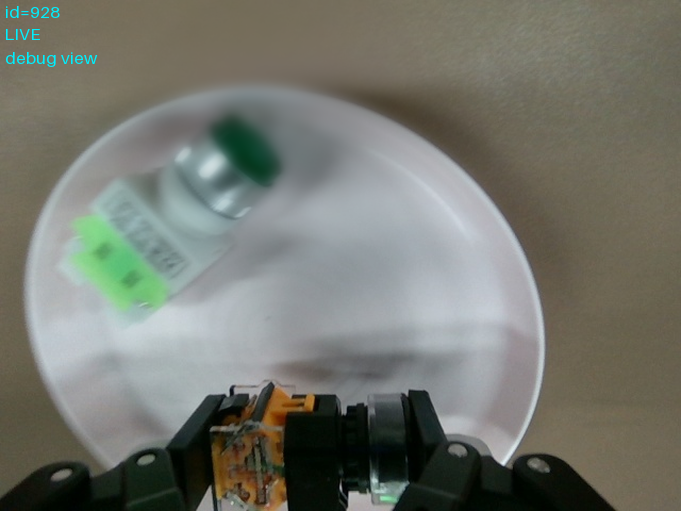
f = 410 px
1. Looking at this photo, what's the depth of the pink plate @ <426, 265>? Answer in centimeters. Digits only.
14.5
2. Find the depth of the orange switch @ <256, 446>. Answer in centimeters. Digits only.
12.5
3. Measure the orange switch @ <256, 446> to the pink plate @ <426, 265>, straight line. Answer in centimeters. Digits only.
8.0
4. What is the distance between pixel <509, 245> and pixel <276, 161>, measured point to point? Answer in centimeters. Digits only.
7.8
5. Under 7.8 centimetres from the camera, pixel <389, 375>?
no
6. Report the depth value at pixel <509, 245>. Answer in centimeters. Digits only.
12.9
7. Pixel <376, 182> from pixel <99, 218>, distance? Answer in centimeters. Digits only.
8.7
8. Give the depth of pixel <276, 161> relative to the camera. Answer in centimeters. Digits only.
13.0
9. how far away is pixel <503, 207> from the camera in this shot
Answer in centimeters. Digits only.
13.9
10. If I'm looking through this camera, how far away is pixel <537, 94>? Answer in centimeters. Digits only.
12.6
